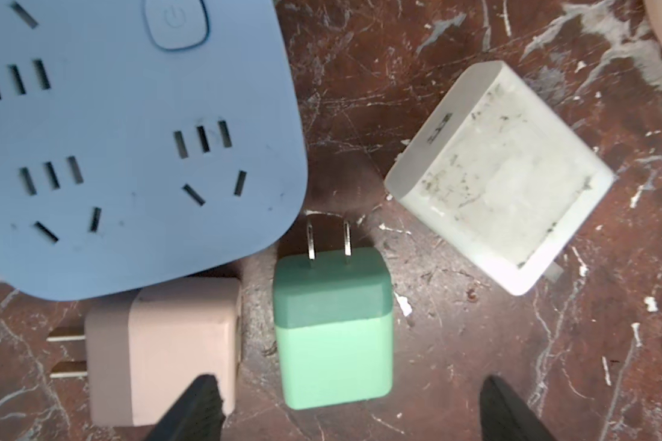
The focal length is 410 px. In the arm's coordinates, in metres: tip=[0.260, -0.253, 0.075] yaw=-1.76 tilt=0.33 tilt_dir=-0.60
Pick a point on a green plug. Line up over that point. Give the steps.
Green plug: at (333, 330)
Going straight down, the gripper lands at: (333, 309)
Error right in the image ≈ -0.001 m
Error up in the image ≈ -0.007 m
Image right, in the arm's axes = (cos(yaw), sin(yaw)) = (cos(-1.76), sin(-1.76)) = (-0.188, -0.982)
Image up, in the arm's axes = (-sin(yaw), cos(yaw)) = (0.982, -0.188)
Move = error right × image right + error up × image up = -0.001 × (-0.188, -0.982) + (-0.007) × (0.982, -0.188) = (-0.007, 0.002) m
New position = tip + move = (0.260, -0.253) + (-0.007, 0.002) = (0.253, -0.251) m
Distance to move = √((-0.007)² + 0.002²) = 0.007 m
Lined up before moving (within 0.02 m)? 0.007 < 0.02, so yes
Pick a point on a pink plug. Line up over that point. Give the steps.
Pink plug: at (166, 348)
Going straight down, the gripper lands at: (333, 309)
Error right in the image ≈ -0.054 m
Error up in the image ≈ -0.009 m
Image right, in the arm's axes = (cos(yaw), sin(yaw)) = (cos(-1.76), sin(-1.76)) = (-0.188, -0.982)
Image up, in the arm's axes = (-sin(yaw), cos(yaw)) = (0.982, -0.188)
Move = error right × image right + error up × image up = -0.054 × (-0.188, -0.982) + (-0.009) × (0.982, -0.188) = (0.001, 0.055) m
New position = tip + move = (0.260, -0.253) + (0.001, 0.055) = (0.261, -0.198) m
Distance to move = √(0.001² + 0.055²) = 0.055 m
Lined up before moving (within 0.02 m)? 0.055 ≥ 0.02, so no
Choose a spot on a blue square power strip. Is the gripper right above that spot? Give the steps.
Blue square power strip: at (92, 92)
Going straight down, the gripper lands at: (333, 309)
Error right in the image ≈ -0.066 m
Error up in the image ≈ 0.067 m
Image right, in the arm's axes = (cos(yaw), sin(yaw)) = (cos(-1.76), sin(-1.76)) = (-0.188, -0.982)
Image up, in the arm's axes = (-sin(yaw), cos(yaw)) = (0.982, -0.188)
Move = error right × image right + error up × image up = -0.066 × (-0.188, -0.982) + 0.067 × (0.982, -0.188) = (0.078, 0.052) m
New position = tip + move = (0.260, -0.253) + (0.078, 0.052) = (0.338, -0.201) m
Distance to move = √(0.078² + 0.052²) = 0.094 m
Lined up (within 0.02 m)? 0.094 ≥ 0.02, so no
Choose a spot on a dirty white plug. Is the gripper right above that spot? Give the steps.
Dirty white plug: at (499, 174)
Going straight down, the gripper lands at: (333, 309)
Error right in the image ≈ 0.053 m
Error up in the image ≈ 0.043 m
Image right, in the arm's axes = (cos(yaw), sin(yaw)) = (cos(-1.76), sin(-1.76)) = (-0.188, -0.982)
Image up, in the arm's axes = (-sin(yaw), cos(yaw)) = (0.982, -0.188)
Move = error right × image right + error up × image up = 0.053 × (-0.188, -0.982) + 0.043 × (0.982, -0.188) = (0.032, -0.060) m
New position = tip + move = (0.260, -0.253) + (0.032, -0.060) = (0.292, -0.313) m
Distance to move = √(0.032² + (-0.060)²) = 0.068 m
Lined up (within 0.02 m)? 0.068 ≥ 0.02, so no
